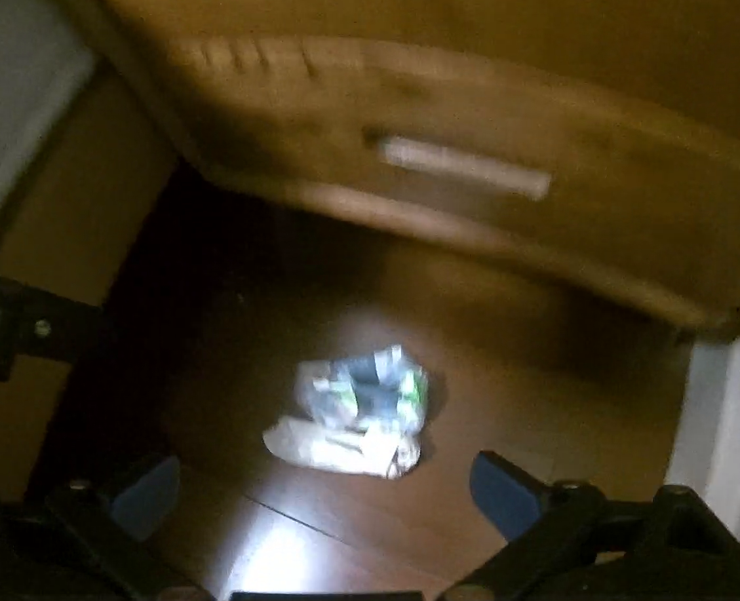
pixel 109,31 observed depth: 26.8 centimeters
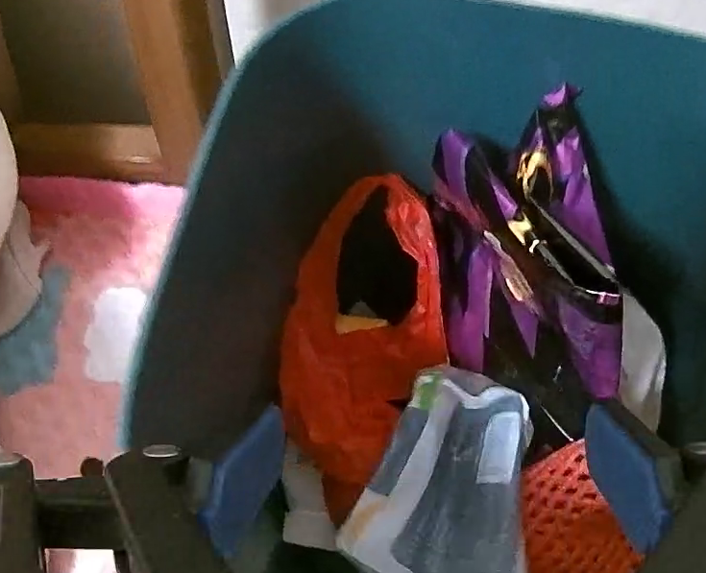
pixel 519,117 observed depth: 31.6 centimeters
